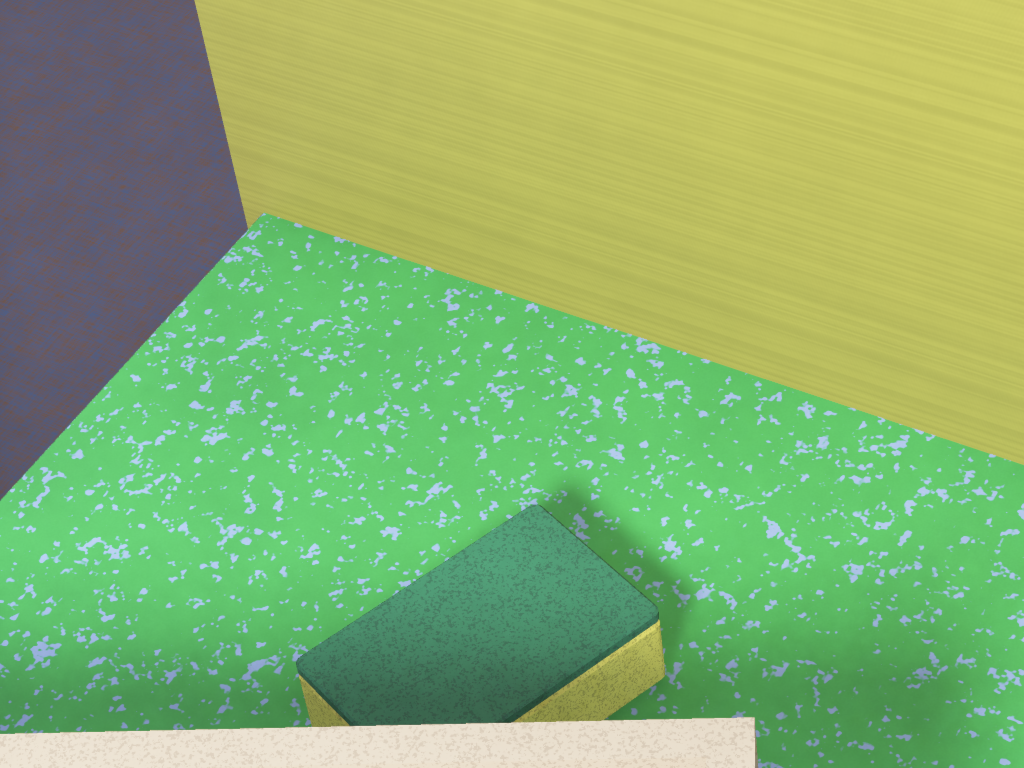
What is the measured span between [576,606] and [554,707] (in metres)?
0.04

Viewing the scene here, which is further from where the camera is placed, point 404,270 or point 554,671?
point 404,270

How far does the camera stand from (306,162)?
1.21 meters

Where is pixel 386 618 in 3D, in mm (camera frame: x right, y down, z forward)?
(-46, 86, 1020)

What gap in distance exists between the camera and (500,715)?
3.225 feet

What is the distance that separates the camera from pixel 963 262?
40.74 inches

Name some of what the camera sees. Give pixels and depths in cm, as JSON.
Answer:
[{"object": "sponge", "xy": [493, 639], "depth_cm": 100.8}]

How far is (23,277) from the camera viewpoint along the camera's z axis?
2.28m

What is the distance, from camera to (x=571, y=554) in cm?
103.3

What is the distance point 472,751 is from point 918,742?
0.837 ft

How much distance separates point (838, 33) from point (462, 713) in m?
0.28

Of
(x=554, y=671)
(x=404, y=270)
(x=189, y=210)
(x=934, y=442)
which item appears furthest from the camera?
(x=189, y=210)

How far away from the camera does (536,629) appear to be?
100.9cm

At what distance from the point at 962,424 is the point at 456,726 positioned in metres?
0.35

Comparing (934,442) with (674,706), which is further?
(934,442)

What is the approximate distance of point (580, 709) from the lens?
1.01 m

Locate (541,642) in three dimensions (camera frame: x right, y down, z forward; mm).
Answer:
(11, 93, 1005)

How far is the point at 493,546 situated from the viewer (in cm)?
104.0
